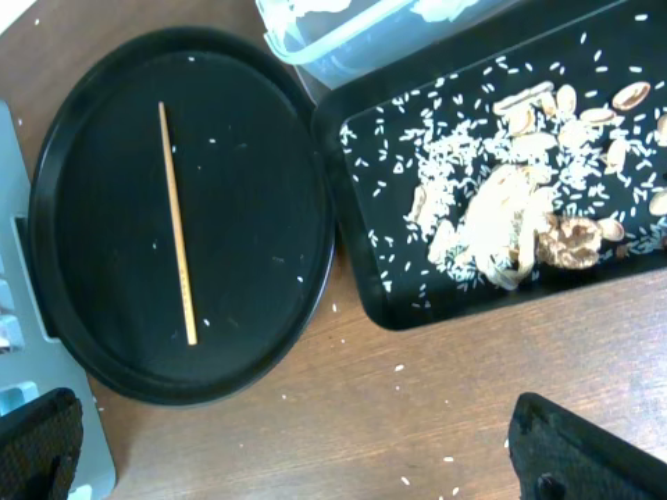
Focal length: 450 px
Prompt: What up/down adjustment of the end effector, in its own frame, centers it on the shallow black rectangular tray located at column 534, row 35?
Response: 7.8cm up.

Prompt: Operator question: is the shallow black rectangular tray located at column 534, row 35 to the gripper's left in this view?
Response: No.

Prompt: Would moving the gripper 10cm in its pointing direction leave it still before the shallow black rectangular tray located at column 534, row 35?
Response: Yes.

